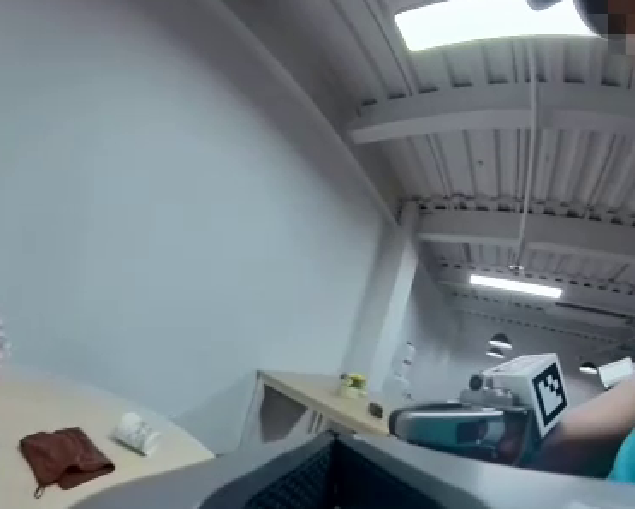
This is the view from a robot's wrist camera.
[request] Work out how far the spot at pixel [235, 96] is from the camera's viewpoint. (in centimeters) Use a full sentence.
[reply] From the viewpoint of this photo, the spot at pixel [235, 96] is 137.4 cm away.
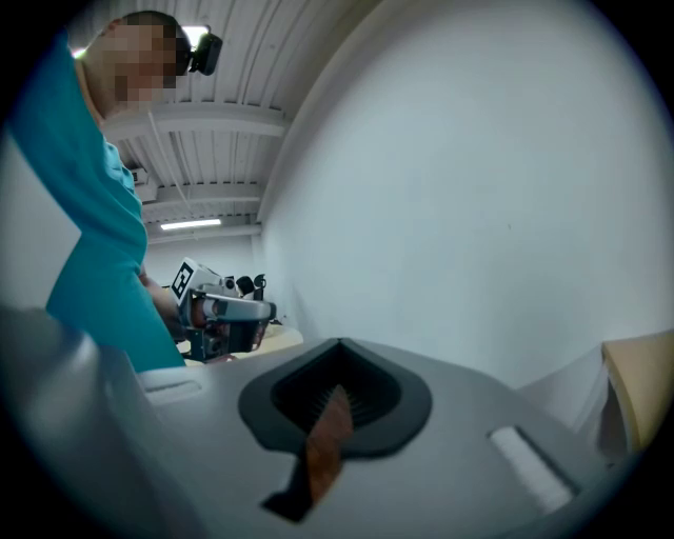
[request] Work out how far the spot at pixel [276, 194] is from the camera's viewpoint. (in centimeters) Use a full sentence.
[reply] From the viewpoint of this photo, the spot at pixel [276, 194] is 217.0 cm away.
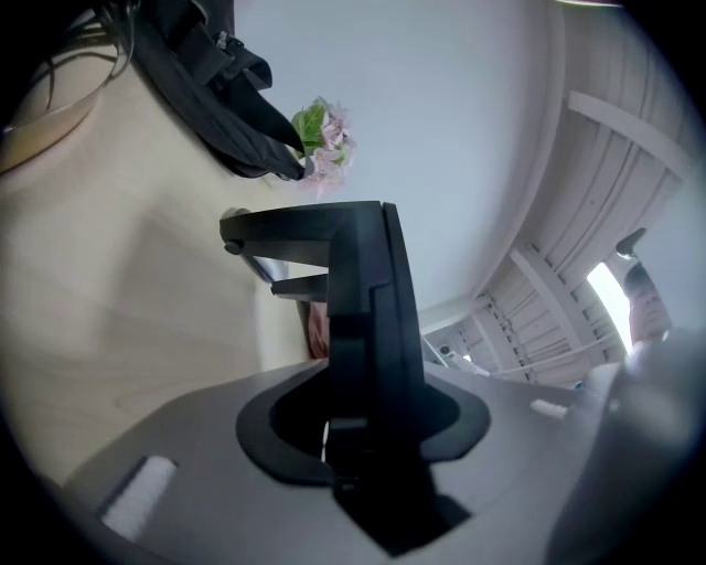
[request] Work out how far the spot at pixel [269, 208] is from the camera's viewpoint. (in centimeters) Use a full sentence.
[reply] From the viewpoint of this photo, the spot at pixel [269, 208] is 26.6 cm away.
